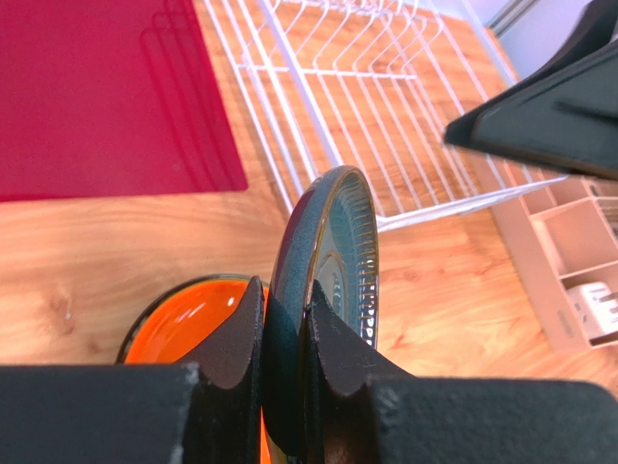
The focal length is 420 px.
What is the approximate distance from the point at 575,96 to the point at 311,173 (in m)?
0.260

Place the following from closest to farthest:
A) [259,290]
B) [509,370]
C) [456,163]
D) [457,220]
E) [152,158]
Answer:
[259,290] < [152,158] < [509,370] < [457,220] < [456,163]

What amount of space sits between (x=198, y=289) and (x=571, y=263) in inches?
18.89

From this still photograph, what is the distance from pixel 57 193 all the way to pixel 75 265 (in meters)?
0.056

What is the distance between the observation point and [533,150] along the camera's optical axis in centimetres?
19.9

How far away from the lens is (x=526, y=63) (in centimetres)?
81.8

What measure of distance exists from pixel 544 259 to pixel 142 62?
0.489m

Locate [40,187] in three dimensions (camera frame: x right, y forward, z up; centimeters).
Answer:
(-19.2, 28.9, 3.2)

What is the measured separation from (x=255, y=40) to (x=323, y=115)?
11.2cm

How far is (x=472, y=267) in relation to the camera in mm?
493

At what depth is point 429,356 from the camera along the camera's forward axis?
405 millimetres

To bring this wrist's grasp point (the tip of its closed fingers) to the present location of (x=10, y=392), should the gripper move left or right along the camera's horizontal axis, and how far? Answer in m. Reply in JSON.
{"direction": "left", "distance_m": 0.016}

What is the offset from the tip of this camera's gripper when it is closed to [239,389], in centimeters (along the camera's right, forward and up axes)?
(-0.2, -9.2, -0.1)

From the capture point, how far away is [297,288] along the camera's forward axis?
118 millimetres

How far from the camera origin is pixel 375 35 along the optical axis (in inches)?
23.79

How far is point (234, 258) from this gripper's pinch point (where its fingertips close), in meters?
0.204

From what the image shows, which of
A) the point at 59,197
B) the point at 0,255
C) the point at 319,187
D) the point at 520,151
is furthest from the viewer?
the point at 59,197

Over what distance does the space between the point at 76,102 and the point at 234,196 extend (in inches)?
5.83

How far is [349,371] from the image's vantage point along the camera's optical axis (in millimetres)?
72

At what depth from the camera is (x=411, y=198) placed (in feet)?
1.603

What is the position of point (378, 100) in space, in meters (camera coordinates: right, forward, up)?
(0.087, 0.538, 0.168)

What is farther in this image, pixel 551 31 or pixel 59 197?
pixel 551 31

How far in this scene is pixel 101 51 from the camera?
0.360 meters

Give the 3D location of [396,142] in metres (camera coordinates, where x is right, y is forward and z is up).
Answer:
(0.106, 0.520, 0.110)

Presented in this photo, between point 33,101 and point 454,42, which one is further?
point 454,42

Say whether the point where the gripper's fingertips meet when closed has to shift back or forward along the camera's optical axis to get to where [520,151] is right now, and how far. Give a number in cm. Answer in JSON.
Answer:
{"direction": "forward", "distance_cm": 5.2}

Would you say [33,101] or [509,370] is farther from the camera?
[509,370]
